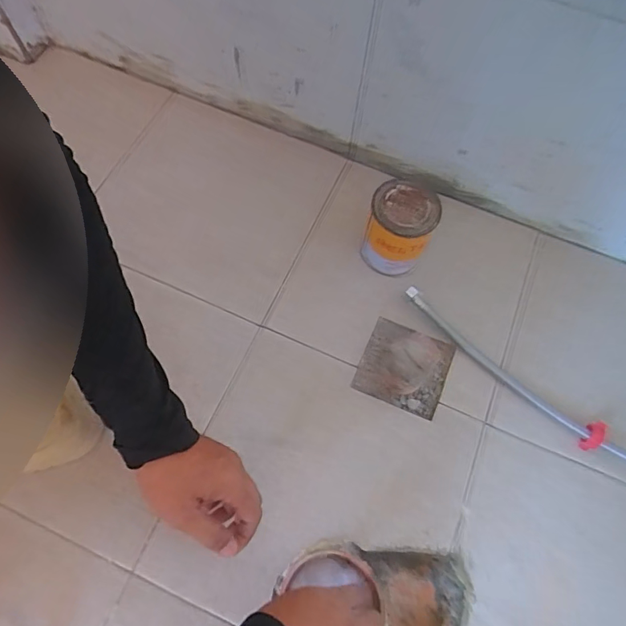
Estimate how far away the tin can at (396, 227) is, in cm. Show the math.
Endpoints: (413, 182), (389, 276)
Actual size: about 12.3 cm
Size in pixels = sqrt((413 - 389)^2 + (276 - 182)^2) = 97 px
Focal length: about 450 px
Depth = focal length * actual size / size in pixels = 450 * 12.3 / 97 = 57.1 cm
